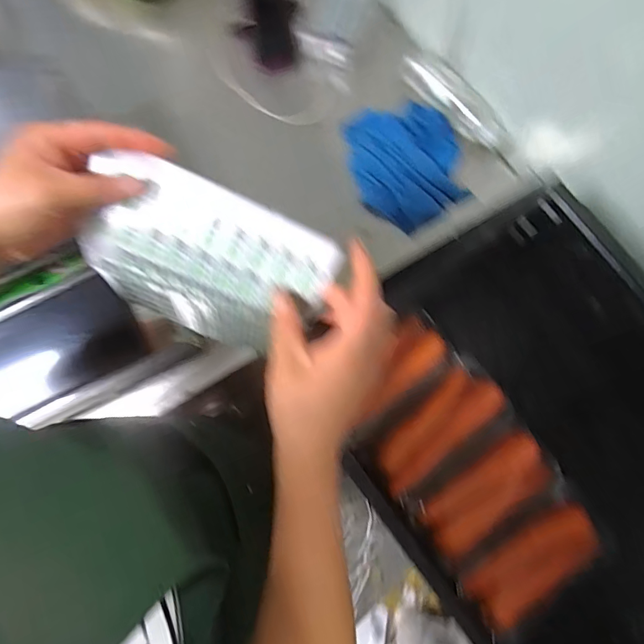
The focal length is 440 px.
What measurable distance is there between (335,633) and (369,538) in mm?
1111

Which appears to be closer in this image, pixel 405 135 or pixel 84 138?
pixel 84 138

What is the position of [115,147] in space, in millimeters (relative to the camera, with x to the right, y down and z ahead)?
(-151, -127, 320)

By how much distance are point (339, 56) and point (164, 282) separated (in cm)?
55.9

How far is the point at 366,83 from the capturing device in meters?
0.736

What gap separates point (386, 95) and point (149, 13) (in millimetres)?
467

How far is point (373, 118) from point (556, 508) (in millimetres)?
636

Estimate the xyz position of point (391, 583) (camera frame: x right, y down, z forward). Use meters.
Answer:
(0.206, 0.770, 1.284)

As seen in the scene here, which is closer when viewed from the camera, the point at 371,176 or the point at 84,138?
the point at 84,138

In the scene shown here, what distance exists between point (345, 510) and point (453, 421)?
84.6cm

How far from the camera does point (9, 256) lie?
12.71 inches

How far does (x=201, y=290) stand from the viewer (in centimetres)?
35.8

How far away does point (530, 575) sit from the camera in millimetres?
579

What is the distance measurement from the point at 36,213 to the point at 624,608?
2.808ft

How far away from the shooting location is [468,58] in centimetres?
68.9

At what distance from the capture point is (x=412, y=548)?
0.492m

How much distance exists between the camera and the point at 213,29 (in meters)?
0.792

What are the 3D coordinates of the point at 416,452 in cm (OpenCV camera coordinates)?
(13.2, 18.3, 61.2)

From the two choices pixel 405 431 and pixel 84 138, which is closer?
pixel 84 138

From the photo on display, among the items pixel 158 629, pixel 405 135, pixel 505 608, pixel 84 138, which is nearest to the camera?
pixel 158 629

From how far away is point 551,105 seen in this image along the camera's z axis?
67.2 centimetres

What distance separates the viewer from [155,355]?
0.586 m

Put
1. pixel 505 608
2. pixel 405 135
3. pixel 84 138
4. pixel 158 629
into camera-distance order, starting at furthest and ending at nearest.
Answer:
pixel 405 135 → pixel 505 608 → pixel 84 138 → pixel 158 629
